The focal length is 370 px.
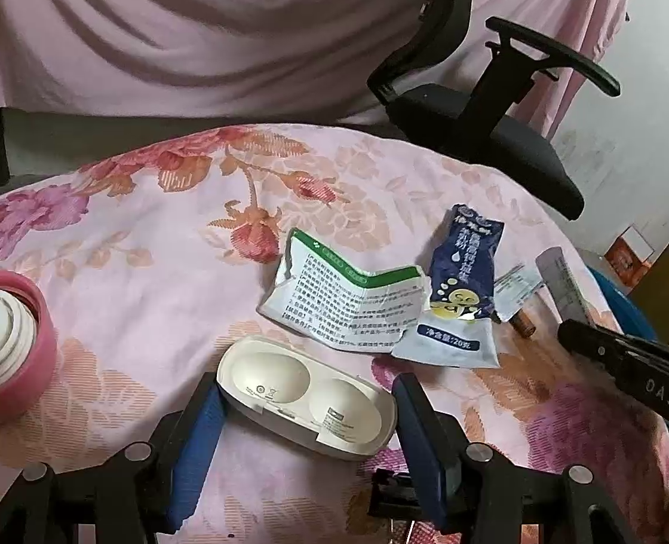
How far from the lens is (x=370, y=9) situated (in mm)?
768

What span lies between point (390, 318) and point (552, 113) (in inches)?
48.07

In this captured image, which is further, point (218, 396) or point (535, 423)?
point (535, 423)

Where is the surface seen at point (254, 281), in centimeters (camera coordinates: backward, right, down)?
(-15.4, -3.4, 0.4)

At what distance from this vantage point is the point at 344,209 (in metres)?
0.222

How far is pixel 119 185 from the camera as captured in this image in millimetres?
187

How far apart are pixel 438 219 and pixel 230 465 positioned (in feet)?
0.676

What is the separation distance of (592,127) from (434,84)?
90.1 cm

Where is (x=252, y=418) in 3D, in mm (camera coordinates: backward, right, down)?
(-103, -24, 44)

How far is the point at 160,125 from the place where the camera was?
90.5 cm

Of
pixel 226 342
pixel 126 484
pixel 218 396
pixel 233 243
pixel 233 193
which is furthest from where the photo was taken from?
pixel 233 193

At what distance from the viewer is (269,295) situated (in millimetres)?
152

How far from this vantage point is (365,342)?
5.80 inches

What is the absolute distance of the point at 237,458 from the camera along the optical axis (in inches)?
3.88

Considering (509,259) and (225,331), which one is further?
(509,259)

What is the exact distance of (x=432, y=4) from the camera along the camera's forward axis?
50.8 centimetres

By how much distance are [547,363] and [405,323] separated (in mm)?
95

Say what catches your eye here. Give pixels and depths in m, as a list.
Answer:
- binder clip [393,500]: 0.094 m
- blue packet [462,279]: 0.195 m
- wrapper [352,297]: 0.165 m
- white plastic tray [304,399]: 0.108 m
- office chair [483,124]: 0.518 m
